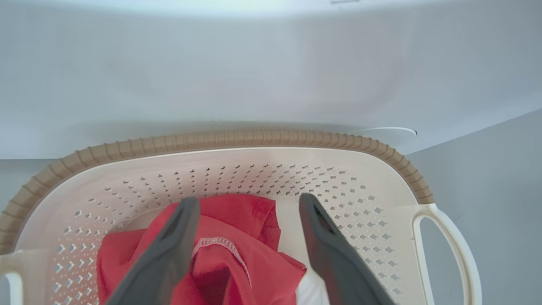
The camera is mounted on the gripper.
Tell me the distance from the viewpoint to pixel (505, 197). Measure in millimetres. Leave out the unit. 409
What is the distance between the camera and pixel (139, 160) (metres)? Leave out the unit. 0.144
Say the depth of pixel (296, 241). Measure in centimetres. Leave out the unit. 26.8
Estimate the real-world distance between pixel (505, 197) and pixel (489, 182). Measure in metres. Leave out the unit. 0.039
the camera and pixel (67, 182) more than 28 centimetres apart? no
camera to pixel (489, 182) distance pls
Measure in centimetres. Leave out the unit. 40.5
